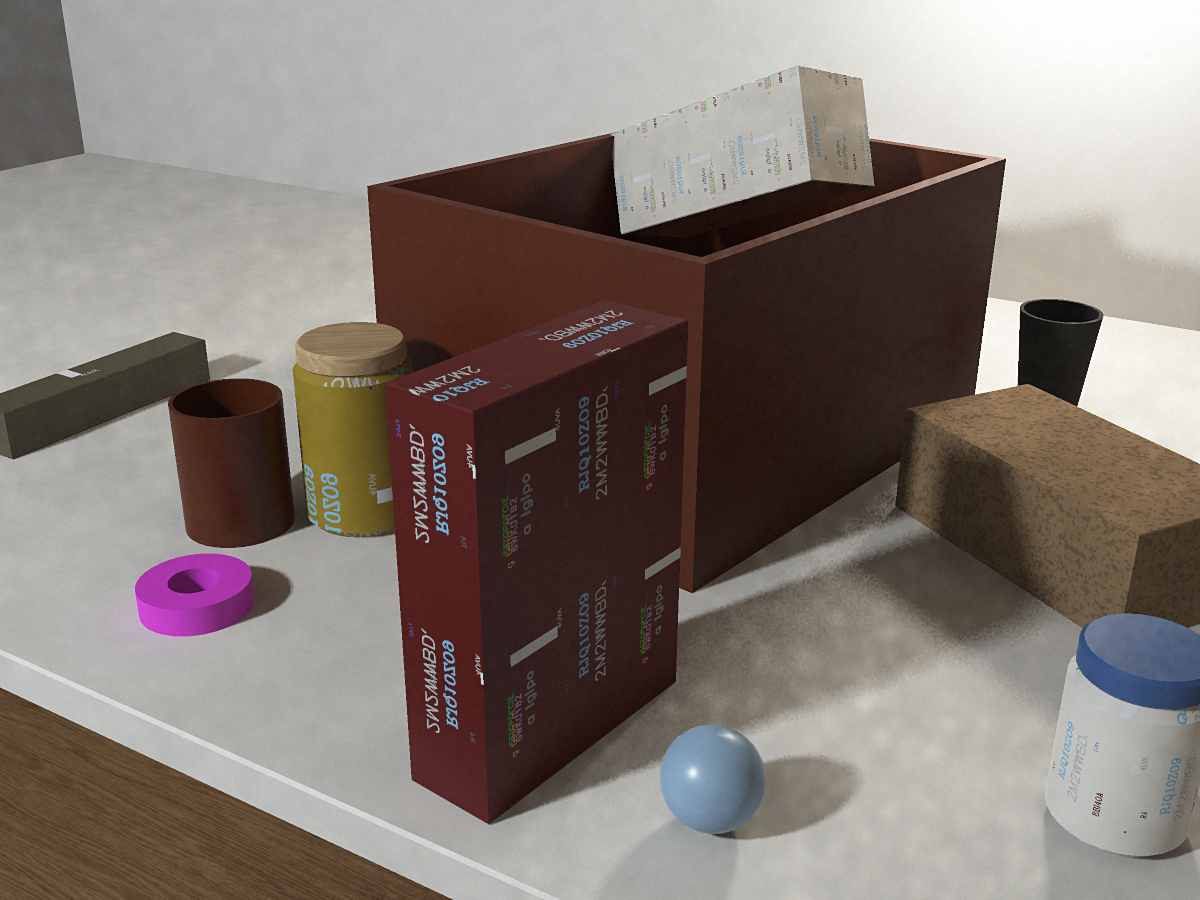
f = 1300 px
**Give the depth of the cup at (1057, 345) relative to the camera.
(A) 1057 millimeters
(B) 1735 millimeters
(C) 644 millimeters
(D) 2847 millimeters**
A

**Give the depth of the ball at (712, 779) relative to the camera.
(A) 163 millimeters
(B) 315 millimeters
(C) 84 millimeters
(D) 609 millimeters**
D

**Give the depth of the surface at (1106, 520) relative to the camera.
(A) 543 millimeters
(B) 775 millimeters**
B

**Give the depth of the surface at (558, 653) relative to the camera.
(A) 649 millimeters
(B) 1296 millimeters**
A

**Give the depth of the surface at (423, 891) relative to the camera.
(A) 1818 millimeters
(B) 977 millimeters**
A

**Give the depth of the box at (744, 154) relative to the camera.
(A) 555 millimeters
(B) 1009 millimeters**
B

